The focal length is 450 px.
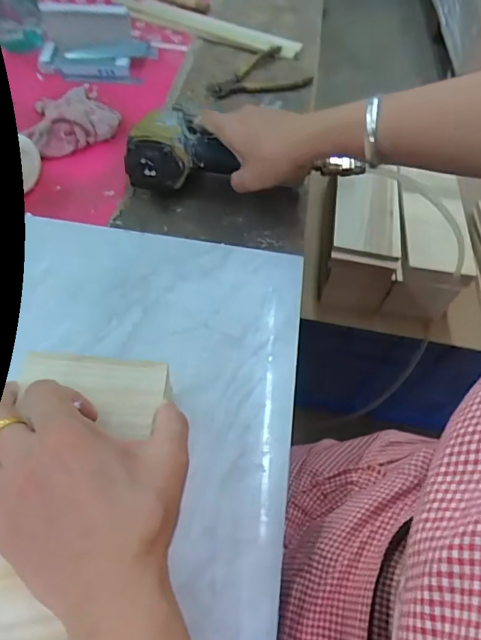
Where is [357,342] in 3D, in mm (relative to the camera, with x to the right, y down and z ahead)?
(230, 45, 878)

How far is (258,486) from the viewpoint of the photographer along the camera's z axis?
342mm

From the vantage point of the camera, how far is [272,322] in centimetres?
41.7

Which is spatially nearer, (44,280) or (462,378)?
(44,280)

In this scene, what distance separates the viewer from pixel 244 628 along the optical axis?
292 mm

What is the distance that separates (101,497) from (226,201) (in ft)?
1.206

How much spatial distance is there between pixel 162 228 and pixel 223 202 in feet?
0.251

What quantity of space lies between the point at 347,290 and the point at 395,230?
4.75 inches

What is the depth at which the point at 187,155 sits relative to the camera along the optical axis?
476 mm

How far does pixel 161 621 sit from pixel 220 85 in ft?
2.062

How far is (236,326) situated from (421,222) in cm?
46.3

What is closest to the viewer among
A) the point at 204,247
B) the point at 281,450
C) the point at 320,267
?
the point at 281,450

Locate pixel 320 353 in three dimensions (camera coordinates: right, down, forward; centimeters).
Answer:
(16.5, 6.9, 91.8)

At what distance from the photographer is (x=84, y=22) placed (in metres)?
0.646

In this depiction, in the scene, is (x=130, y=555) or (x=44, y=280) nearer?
(x=130, y=555)

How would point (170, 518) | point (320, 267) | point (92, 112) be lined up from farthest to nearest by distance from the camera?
point (320, 267) → point (92, 112) → point (170, 518)

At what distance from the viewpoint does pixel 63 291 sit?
41.8 centimetres

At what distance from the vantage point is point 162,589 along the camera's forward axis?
209mm

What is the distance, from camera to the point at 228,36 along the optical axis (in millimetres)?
706

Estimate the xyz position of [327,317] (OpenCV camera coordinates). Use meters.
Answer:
(0.146, -0.004, 0.750)

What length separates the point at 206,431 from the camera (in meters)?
0.360

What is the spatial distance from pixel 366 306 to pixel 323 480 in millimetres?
394

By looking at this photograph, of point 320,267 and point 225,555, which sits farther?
point 320,267
